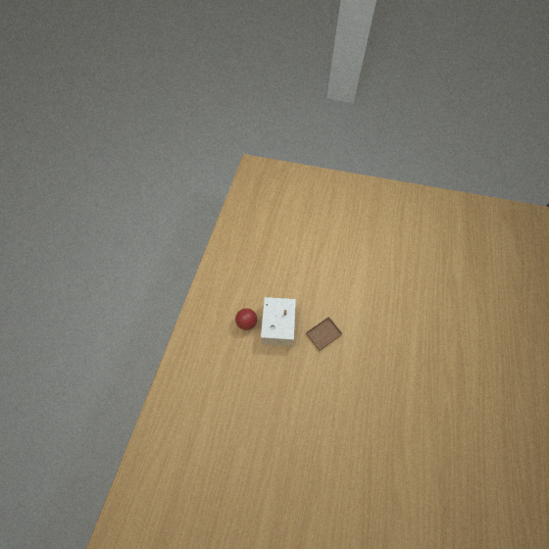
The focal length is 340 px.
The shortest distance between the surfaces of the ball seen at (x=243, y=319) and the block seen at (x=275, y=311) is 0.015 meters.
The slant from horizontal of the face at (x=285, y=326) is 0 degrees.
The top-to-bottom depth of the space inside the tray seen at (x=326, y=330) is 0.009 meters.
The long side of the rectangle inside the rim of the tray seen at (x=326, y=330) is 0.072 meters.
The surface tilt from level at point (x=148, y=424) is 0 degrees.
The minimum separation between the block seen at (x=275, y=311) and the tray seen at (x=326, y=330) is 0.031 meters.
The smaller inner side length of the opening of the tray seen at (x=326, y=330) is 0.052 meters.
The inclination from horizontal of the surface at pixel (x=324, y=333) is 0 degrees.
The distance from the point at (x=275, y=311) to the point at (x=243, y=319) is 0.083 meters.
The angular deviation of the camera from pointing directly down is 28 degrees.
